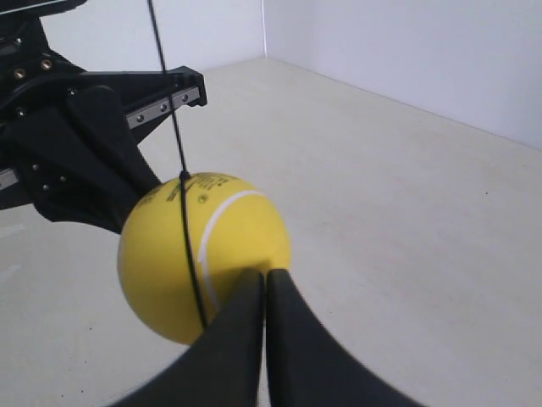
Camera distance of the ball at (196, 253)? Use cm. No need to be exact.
Approximately 11 centimeters.
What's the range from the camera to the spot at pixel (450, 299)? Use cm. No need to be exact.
Close to 35 centimeters.
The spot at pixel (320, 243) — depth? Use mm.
I'd say 418 millimeters.
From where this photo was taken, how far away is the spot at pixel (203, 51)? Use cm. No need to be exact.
88 centimeters from the camera.
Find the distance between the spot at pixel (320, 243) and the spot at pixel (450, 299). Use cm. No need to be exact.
Best guess: 13 centimeters.
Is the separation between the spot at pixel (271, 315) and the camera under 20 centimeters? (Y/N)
Y
